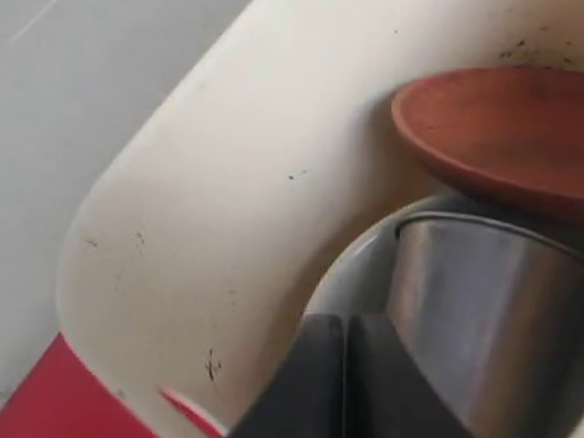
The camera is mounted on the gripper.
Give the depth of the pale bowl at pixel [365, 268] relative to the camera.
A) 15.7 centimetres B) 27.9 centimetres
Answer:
B) 27.9 centimetres
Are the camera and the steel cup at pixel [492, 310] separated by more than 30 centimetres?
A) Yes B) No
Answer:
B) No
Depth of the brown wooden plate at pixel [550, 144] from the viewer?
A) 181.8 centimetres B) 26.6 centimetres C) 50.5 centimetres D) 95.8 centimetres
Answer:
B) 26.6 centimetres
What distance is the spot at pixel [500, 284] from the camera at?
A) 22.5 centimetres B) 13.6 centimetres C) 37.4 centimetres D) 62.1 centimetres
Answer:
A) 22.5 centimetres
